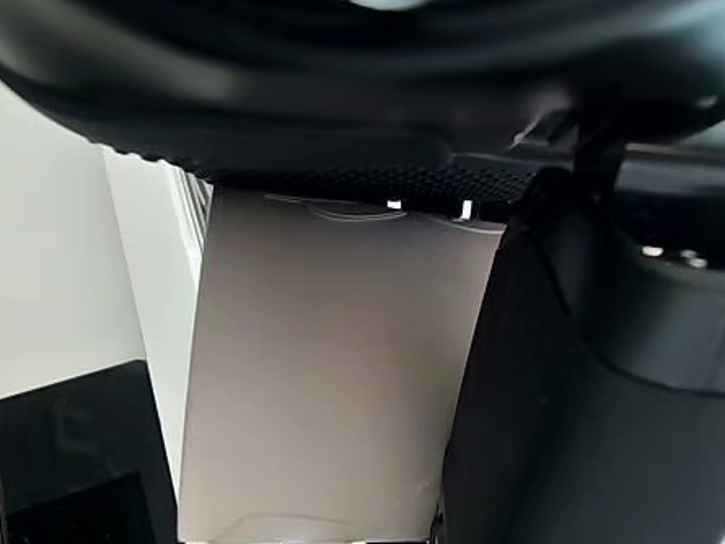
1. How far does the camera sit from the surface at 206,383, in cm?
9.7 cm
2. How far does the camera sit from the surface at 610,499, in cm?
6.0 cm
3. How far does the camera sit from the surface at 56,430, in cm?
33.4 cm
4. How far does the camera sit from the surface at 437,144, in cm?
6.1 cm
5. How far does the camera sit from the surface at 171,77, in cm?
5.5 cm
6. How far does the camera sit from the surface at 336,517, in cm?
9.7 cm
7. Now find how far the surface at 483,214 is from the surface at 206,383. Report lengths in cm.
6.4 cm
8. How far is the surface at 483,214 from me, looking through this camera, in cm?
9.8 cm
